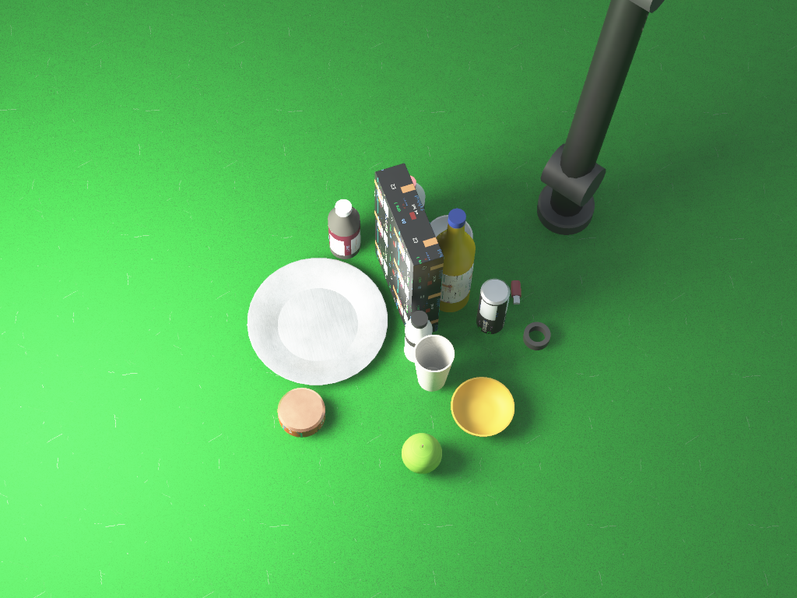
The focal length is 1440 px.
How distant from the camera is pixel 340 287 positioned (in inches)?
106.49

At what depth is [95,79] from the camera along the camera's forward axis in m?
2.912

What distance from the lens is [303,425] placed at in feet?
8.377

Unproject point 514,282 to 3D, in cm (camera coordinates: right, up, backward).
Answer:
(21.8, 3.2, -270.8)

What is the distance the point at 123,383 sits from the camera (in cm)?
262.2

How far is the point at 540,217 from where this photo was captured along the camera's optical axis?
2767 mm

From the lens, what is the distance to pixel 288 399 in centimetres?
257.5

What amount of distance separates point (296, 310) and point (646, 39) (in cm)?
94.2

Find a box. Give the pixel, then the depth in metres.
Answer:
(407, 245), 2.415 metres

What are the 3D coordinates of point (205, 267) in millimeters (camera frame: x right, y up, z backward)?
(-367, 60, -2728)

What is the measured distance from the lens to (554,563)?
97.87 inches

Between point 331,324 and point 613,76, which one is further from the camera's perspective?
point 331,324

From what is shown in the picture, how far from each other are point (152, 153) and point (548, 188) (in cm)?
78.1

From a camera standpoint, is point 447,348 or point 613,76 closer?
point 613,76

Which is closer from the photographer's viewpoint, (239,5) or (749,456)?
(749,456)

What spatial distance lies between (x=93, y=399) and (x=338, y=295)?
0.488 metres

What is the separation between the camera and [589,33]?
2977 mm

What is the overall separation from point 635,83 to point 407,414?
0.859 metres
